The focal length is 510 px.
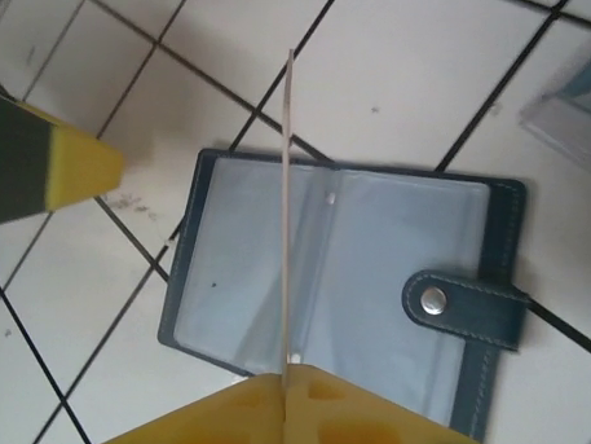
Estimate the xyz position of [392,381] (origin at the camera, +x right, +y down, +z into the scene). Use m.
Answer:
(0.037, 0.061, 0.200)

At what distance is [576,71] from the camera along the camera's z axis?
0.197 meters

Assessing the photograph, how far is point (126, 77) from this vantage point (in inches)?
12.78

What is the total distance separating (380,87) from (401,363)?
121 mm

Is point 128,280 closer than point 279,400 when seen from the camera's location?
No

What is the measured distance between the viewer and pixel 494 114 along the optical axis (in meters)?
0.209

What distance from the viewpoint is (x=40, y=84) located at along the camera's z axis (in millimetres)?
371

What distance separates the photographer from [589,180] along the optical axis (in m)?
0.188

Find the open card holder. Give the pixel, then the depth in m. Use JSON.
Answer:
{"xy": [376, 282], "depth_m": 0.210}

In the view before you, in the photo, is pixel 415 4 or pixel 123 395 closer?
pixel 415 4

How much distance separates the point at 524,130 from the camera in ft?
0.662

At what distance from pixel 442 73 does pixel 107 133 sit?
0.209 meters

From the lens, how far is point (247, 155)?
0.835 ft

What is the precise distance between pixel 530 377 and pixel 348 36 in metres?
0.169

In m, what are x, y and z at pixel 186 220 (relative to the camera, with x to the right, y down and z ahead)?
(-0.057, -0.001, 0.264)

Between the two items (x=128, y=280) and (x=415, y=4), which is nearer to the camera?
(x=415, y=4)

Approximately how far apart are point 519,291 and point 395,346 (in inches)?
2.00

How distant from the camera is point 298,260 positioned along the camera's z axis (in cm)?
22.8
